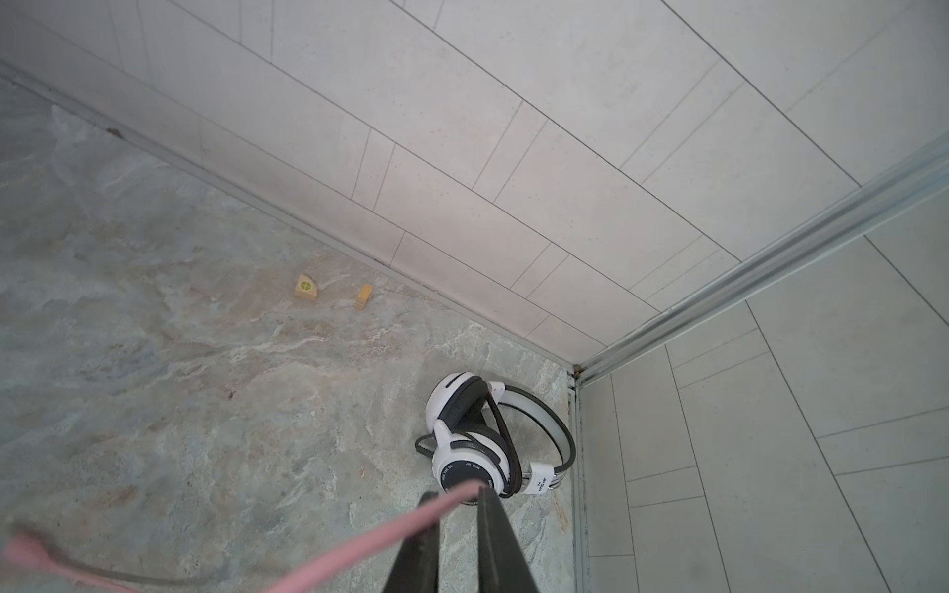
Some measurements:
How far back from the lens is the white headphones in mm? 405
side-to-side offset of the white headphones from fingertips
[mm] 22 to the right
which way to nudge the arm for the white tag near [541, 470], left or right right
How far from the camera would you say the white tag near [541, 470] is in mm? 428
